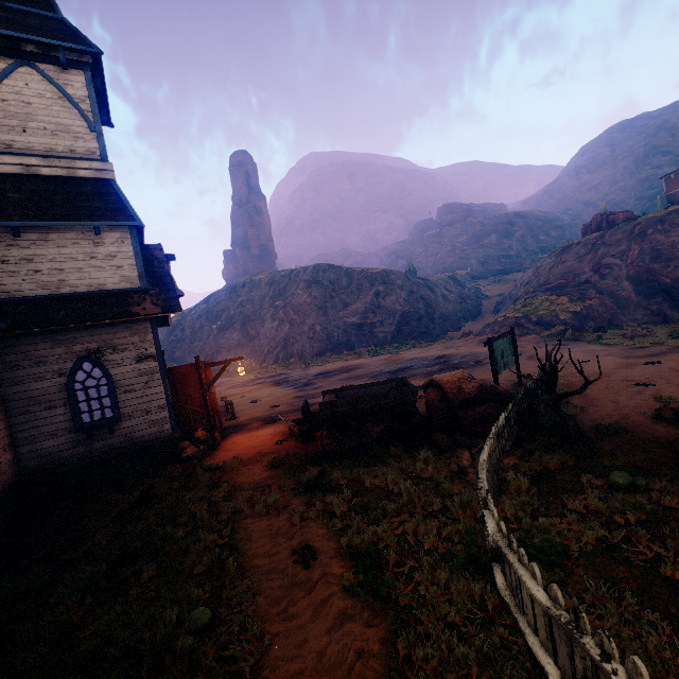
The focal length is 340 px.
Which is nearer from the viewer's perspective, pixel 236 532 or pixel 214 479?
pixel 236 532

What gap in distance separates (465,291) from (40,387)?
1916 inches

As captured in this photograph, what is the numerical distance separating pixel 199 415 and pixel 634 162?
90.9m

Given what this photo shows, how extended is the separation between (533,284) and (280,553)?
36.6 meters

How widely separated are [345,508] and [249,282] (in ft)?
176

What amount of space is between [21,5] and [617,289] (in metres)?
35.1

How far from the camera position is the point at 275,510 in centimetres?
703

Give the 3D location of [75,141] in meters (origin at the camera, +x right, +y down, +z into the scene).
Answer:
(-8.34, -6.26, 10.74)

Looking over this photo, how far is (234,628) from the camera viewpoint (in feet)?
14.3

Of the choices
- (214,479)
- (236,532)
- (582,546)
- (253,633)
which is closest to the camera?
(253,633)

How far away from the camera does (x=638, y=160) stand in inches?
2606

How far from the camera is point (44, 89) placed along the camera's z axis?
34.1ft

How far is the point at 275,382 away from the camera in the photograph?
26.3 meters

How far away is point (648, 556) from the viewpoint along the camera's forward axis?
4375 mm

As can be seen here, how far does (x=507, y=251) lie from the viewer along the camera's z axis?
204 ft

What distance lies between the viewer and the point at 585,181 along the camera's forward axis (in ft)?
243

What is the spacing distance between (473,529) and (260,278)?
55.9 meters

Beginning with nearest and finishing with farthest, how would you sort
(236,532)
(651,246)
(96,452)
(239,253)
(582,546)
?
1. (582,546)
2. (236,532)
3. (96,452)
4. (651,246)
5. (239,253)

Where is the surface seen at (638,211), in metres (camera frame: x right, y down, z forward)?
(53.50, -22.90, 60.81)

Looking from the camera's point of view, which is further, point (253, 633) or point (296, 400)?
point (296, 400)

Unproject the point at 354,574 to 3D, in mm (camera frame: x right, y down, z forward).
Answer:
(226, 3456, 4992)

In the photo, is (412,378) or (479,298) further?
(479,298)

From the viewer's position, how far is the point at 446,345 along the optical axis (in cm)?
3109
